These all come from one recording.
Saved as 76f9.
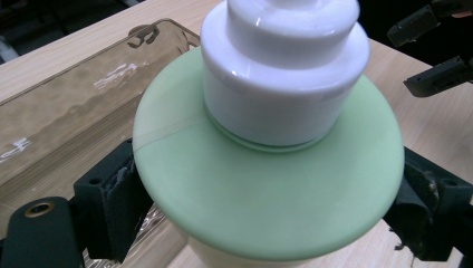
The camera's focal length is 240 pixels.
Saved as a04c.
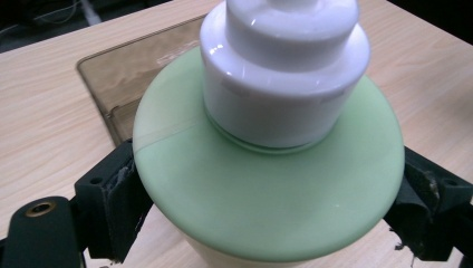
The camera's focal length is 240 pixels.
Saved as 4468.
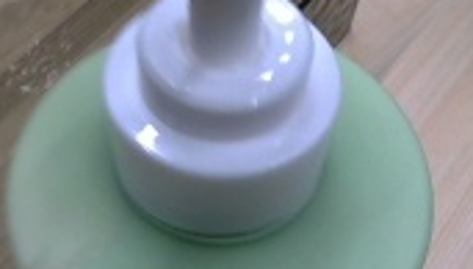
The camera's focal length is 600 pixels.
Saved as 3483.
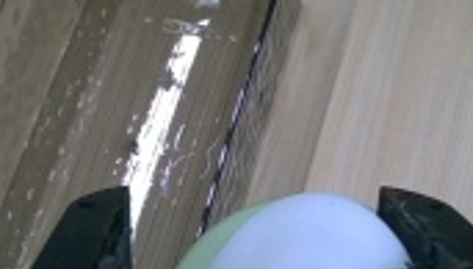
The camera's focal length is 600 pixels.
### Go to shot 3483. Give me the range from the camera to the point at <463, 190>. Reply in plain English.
The estimated depth of the point at <463, 190> from the camera is 34.4 cm.

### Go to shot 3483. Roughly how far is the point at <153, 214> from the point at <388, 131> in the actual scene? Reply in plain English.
The segment joining the point at <153, 214> and the point at <388, 131> has a length of 14.9 cm.

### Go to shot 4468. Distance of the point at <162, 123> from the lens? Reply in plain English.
The point at <162, 123> lies at roughly 8.2 cm from the camera.

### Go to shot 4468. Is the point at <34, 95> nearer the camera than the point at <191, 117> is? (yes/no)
no

